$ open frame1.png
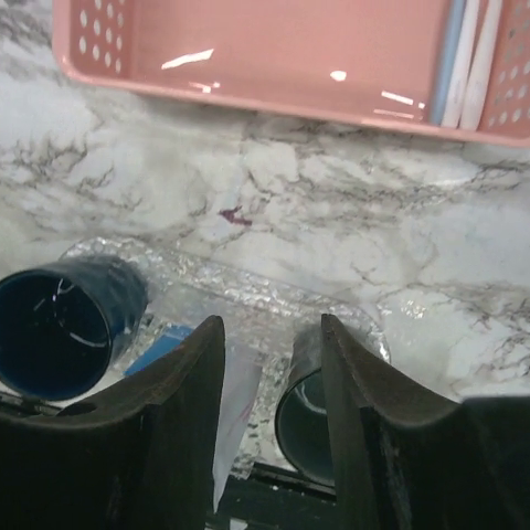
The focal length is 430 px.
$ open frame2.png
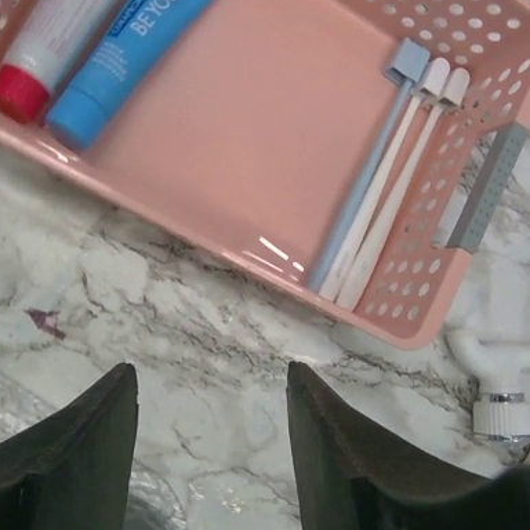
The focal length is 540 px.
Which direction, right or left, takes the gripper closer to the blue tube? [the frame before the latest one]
Right.
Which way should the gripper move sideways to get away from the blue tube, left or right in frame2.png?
Right.
